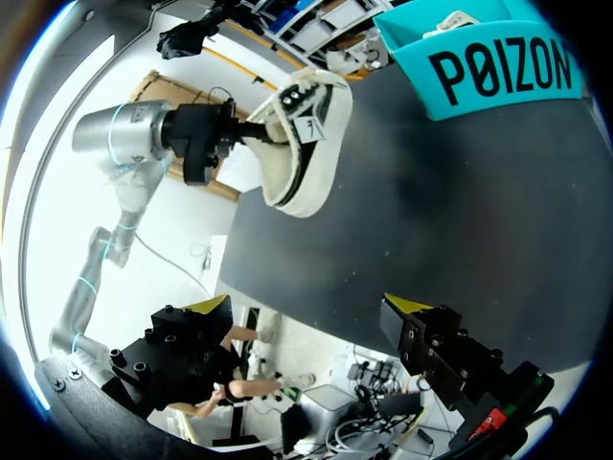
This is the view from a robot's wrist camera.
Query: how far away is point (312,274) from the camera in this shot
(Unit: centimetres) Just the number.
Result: 39.0
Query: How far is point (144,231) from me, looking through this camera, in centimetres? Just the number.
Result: 116.2
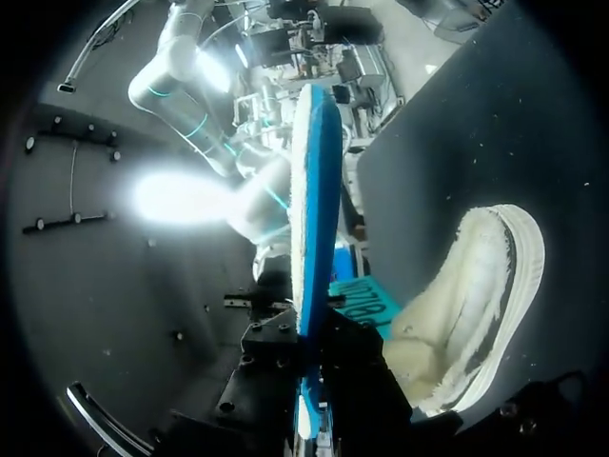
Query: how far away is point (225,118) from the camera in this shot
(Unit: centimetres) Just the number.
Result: 446.1
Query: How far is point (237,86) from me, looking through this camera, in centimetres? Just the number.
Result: 469.7
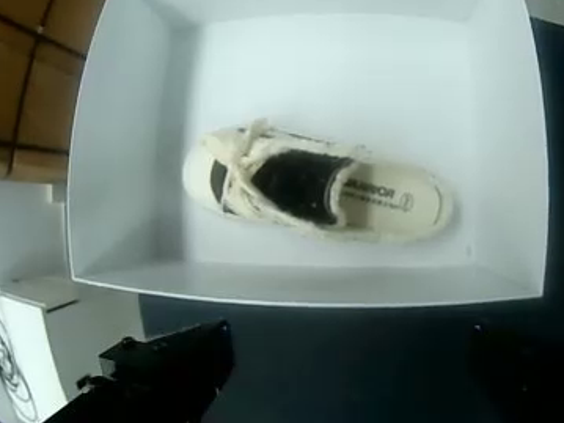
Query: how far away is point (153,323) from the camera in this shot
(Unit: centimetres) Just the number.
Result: 38.8
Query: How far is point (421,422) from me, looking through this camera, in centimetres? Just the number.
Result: 32.1
